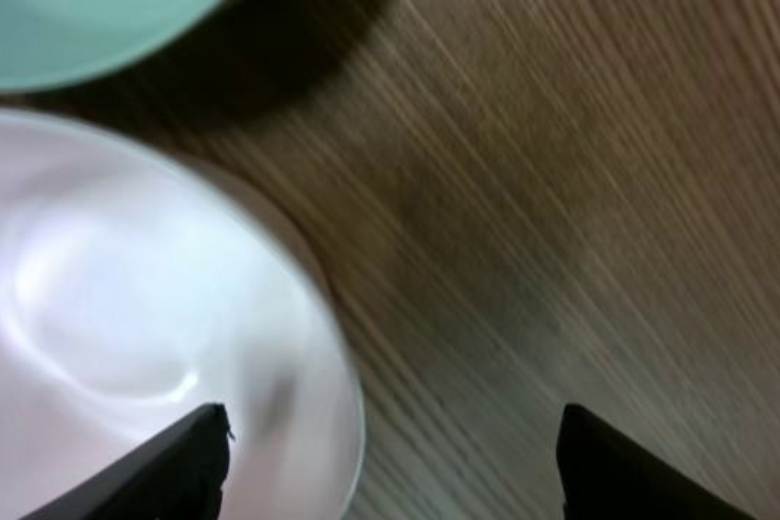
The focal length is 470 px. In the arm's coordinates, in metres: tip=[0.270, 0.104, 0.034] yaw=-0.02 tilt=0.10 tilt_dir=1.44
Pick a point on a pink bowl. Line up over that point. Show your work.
Pink bowl: pixel (94, 302)
Spot straight below the gripper: (391, 319)
Offset right in the picture ≈ -0.087 m
Offset up in the picture ≈ 0.005 m
Picture right, in the arm's axes = (cos(yaw), sin(yaw)) = (cos(-0.02), sin(-0.02)) = (1.000, -0.020)
Picture up, in the arm's axes = (-sin(yaw), cos(yaw)) = (0.020, 1.000)
Move = offset right × picture right + offset up × picture up = -0.087 × (1.000, -0.020) + 0.005 × (0.020, 1.000) = (-0.087, 0.007) m
Goal = tip + move = (0.270, 0.104) + (-0.087, 0.007) = (0.183, 0.111) m
Length of the move = √((-0.087)² + 0.007²) = 0.087 m
Lined up before moving (within 0.02 m)? 0.087 ≥ 0.02, so no
